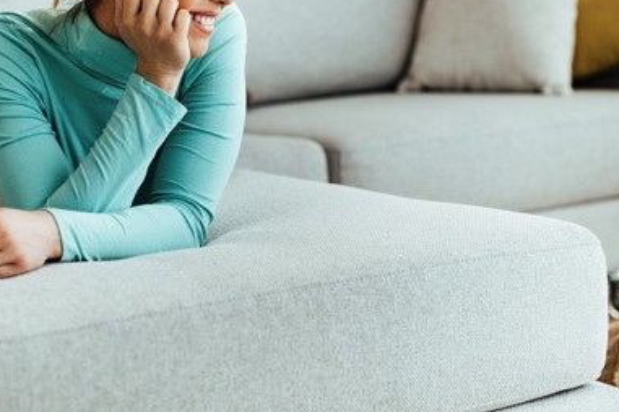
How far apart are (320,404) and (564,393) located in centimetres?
41

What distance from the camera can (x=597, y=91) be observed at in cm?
347

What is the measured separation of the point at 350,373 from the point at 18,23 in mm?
742

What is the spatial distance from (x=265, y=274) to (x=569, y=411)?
0.48 m

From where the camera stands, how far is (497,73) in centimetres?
346

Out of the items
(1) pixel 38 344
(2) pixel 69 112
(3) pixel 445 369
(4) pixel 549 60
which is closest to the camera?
(1) pixel 38 344

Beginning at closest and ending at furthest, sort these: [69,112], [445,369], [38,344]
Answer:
[38,344], [445,369], [69,112]

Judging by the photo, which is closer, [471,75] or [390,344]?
[390,344]

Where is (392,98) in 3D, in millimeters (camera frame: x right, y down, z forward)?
(209, -272, 3439)

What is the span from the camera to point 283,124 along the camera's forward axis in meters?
3.10

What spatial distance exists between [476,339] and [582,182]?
5.26ft

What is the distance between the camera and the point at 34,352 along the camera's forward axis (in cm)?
134

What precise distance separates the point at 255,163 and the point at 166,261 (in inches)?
47.6

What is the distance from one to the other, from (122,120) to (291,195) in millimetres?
363

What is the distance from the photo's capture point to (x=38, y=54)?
1901mm

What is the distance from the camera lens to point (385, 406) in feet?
5.16

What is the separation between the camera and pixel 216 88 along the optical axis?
1.89 m

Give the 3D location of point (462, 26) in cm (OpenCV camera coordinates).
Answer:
(40, -46, 353)

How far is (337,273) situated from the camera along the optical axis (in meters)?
1.56

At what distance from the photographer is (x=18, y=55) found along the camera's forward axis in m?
1.88

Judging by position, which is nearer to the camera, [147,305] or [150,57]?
[147,305]

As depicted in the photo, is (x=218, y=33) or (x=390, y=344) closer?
(x=390, y=344)

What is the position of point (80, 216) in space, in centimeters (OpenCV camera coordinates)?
(-28, 1, 166)
